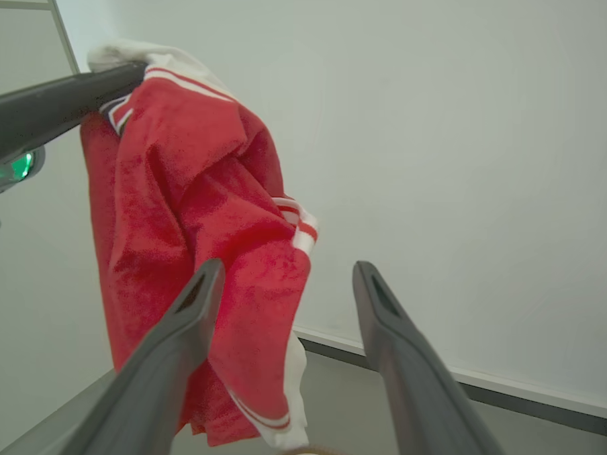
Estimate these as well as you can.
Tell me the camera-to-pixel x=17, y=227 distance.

0.63 m

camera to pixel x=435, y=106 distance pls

0.49 m

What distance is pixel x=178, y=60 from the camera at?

0.15 m

